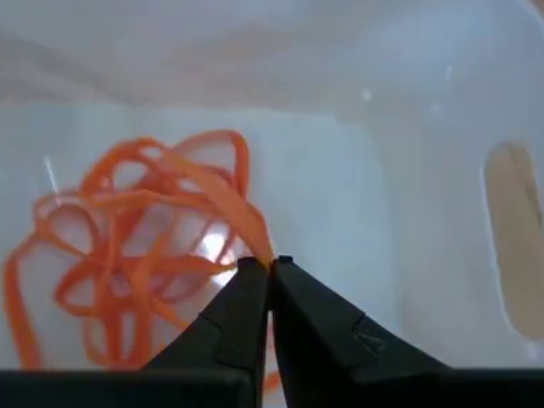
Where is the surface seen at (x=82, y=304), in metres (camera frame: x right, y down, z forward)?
(-0.067, 0.036, 0.151)

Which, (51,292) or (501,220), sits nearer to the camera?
(51,292)

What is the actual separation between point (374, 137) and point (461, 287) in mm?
71

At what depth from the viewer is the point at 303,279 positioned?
94 mm

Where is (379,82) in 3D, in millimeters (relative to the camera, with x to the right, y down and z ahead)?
(44, -50, 187)

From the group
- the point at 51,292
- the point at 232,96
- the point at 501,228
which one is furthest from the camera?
the point at 501,228

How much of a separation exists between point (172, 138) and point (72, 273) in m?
0.06

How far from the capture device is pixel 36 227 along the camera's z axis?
0.15 m

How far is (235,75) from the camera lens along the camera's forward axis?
174 mm

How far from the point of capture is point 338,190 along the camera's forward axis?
0.19m

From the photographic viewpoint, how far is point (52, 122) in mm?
162

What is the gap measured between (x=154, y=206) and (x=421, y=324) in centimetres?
11.6

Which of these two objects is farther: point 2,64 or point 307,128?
point 307,128

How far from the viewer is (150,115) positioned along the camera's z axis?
173 mm

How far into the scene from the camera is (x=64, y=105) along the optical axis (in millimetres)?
165

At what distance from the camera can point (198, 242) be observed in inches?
6.46

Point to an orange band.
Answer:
[246, 217]

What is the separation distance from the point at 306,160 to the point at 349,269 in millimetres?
48
